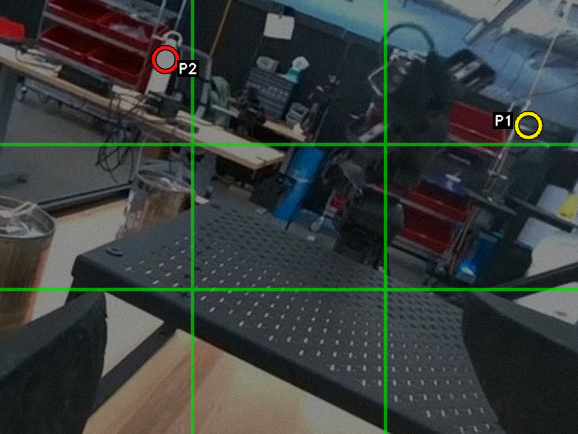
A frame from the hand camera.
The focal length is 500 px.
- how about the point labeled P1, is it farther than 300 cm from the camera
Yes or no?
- Yes
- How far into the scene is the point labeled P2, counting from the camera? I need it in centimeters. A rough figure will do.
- I'd estimate 272 cm.
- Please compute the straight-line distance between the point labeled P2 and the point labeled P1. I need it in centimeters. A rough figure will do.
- Approximately 377 cm.
